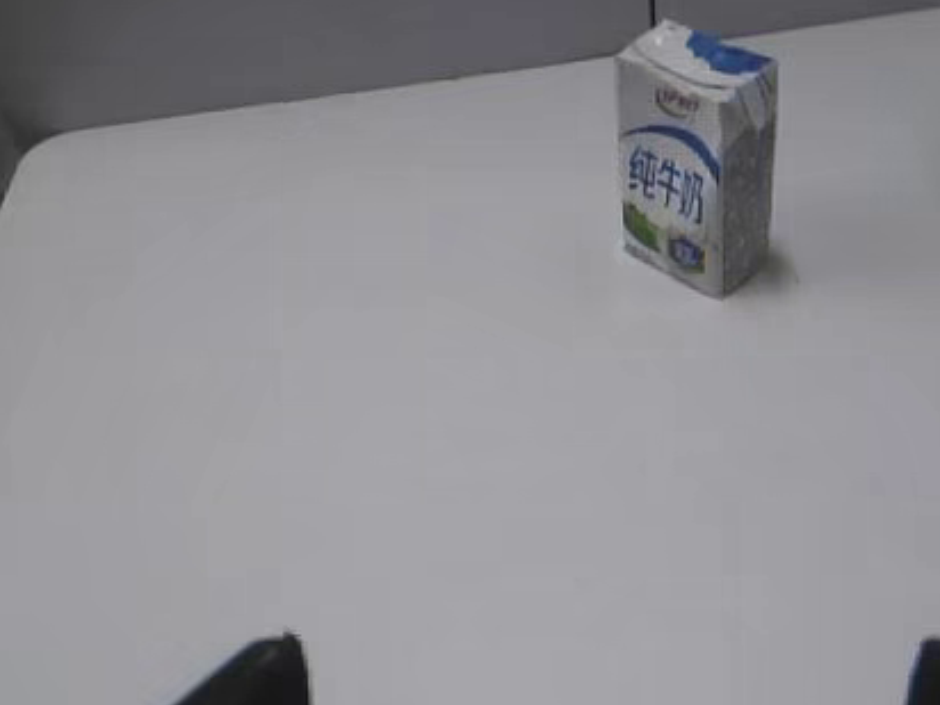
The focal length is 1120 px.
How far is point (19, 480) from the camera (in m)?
0.474
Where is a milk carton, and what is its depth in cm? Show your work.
Pixel: (694, 160)
Edges: (695, 30), (695, 288)
Span in pixels = 288 - 30 = 258 px
Actual span ≈ 11.2 cm
Depth = focal length * actual span / span in pixels = 1120 * 11.2 / 258 = 48.6 cm
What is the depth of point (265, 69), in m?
0.655
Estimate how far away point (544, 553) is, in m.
0.425
